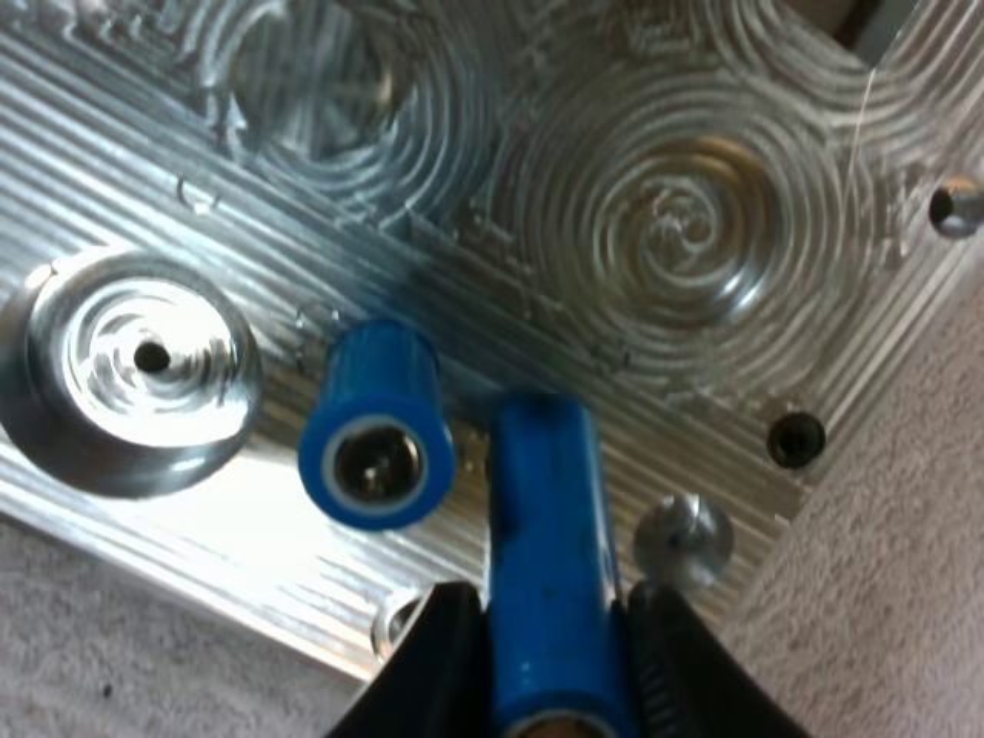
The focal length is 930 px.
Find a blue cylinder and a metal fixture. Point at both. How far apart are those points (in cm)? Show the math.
Blue cylinder: pixel (555, 611), depth ≈ 9.8 cm
Metal fixture: pixel (131, 380), depth ≈ 14.8 cm
Offset across the image ≈ 6.8 cm
Depth offset = 14.8 - 9.8 = 5.0 cm
Total distance = sqrt(offset across the image^2 + depth offset^2) = sqrt(6.8^2 + 5.0^2) = 8.4 cm
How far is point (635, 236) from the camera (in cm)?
15.2
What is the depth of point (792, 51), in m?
0.147
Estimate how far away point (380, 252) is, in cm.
14.7
